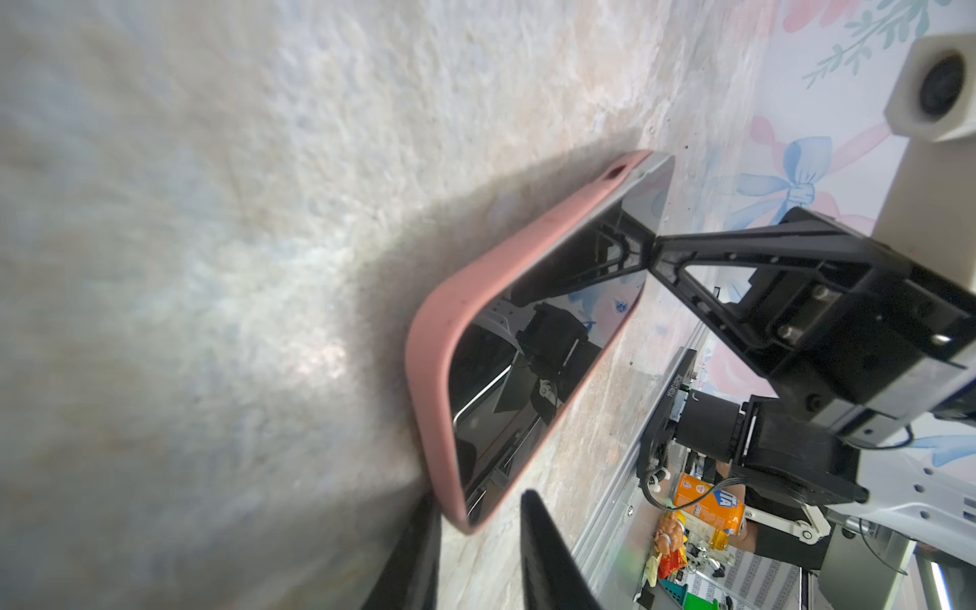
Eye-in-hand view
L/R offset from the fingertips to the phone located at [516, 327]: Right: 11 mm
Up or down in image to aim the gripper at the phone located at [516, 327]: Up
